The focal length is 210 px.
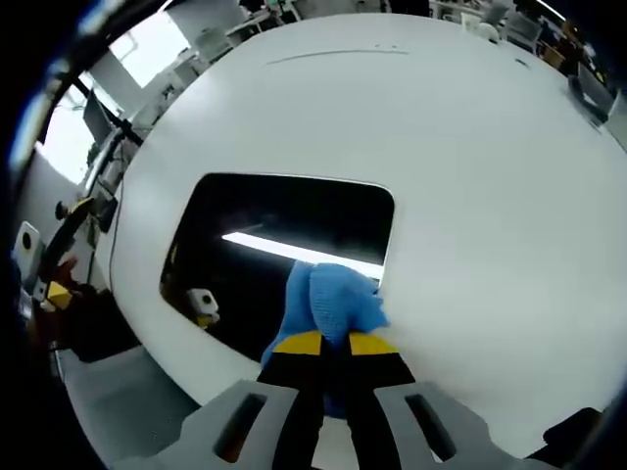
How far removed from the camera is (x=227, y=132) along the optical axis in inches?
9.72

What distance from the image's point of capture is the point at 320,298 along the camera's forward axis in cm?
10.5

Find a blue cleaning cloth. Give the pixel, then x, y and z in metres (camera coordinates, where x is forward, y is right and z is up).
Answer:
[328, 299], at (0.104, 0.001, -0.031)

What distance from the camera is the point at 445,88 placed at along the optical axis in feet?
0.618

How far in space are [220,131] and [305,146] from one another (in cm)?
16.5

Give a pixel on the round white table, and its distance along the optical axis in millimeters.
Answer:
[470,148], 154 millimeters

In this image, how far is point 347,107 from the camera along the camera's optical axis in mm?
205

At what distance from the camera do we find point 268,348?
4.83 inches

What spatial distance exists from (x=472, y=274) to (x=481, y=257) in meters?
0.016

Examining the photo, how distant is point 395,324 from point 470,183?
134 millimetres

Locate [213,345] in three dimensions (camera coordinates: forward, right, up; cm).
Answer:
(15.0, -10.3, -9.6)

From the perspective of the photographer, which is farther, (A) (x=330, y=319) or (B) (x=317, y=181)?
(B) (x=317, y=181)

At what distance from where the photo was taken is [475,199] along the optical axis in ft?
0.454

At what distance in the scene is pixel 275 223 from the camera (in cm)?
16.8

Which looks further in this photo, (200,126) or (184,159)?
(200,126)

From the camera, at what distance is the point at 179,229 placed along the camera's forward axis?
0.657ft

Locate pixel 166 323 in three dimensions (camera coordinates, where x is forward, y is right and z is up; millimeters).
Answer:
(171, -184, -96)

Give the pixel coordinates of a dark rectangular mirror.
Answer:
(265, 251)

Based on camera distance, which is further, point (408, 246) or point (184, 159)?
point (184, 159)

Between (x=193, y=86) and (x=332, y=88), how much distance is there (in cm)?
61.5
